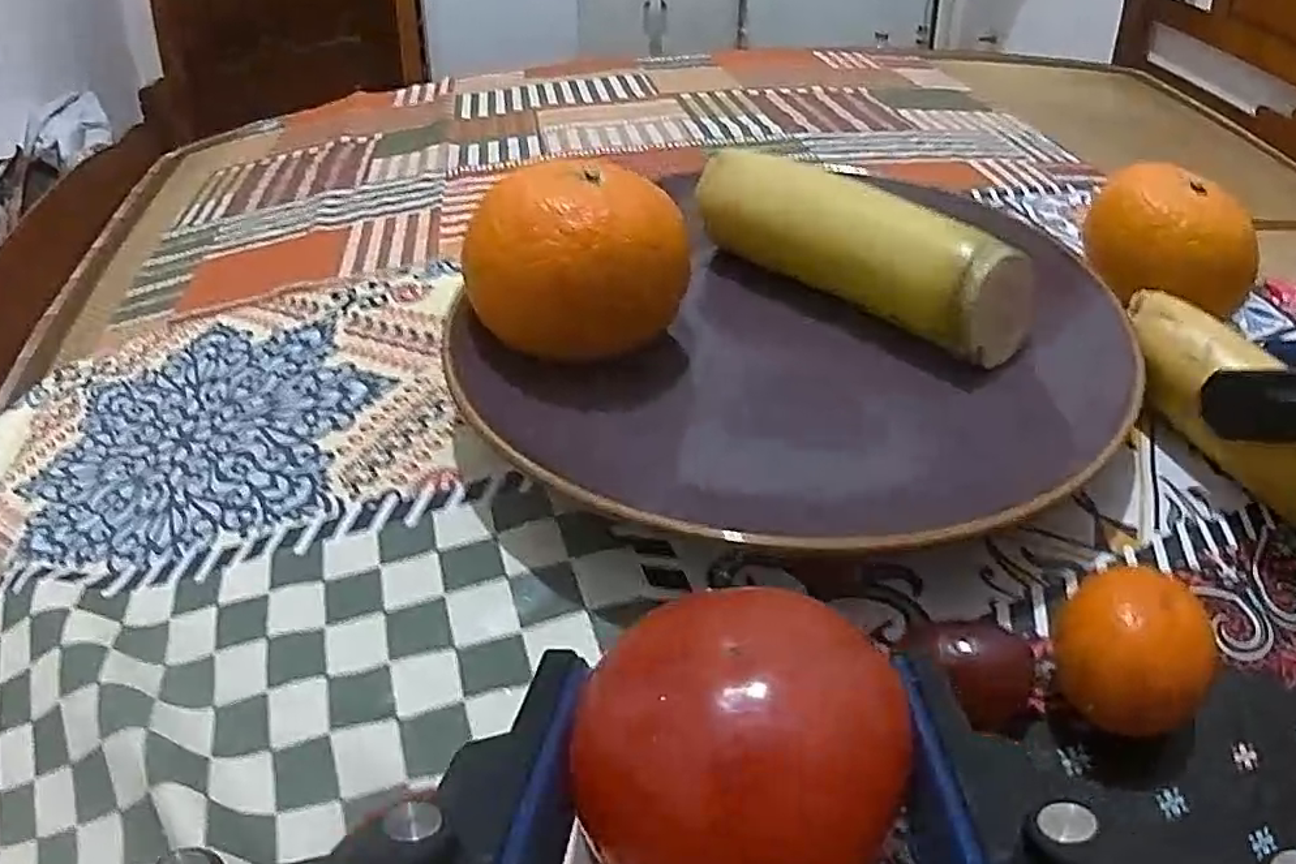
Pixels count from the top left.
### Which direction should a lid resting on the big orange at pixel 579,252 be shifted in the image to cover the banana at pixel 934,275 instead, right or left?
right

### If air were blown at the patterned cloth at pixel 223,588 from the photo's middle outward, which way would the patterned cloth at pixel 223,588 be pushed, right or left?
left

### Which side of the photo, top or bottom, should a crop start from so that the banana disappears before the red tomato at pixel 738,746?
top

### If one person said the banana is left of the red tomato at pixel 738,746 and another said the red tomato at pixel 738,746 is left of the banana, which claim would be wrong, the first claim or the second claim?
the first claim

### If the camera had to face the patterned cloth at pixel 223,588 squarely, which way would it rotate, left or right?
left

